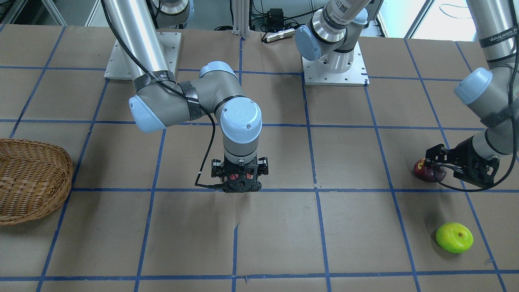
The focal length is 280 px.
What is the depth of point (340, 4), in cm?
75.2
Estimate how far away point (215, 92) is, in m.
0.561
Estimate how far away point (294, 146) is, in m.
0.939
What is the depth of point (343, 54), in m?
1.048
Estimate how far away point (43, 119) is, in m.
0.946
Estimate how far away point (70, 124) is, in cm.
93.9
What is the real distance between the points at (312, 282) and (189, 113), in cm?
53.3
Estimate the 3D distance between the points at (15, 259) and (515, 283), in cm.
131.4
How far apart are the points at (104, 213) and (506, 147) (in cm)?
100.5
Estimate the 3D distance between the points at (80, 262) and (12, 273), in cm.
15.9
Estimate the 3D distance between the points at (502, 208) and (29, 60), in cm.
171.5
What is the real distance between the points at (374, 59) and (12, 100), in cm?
135.1
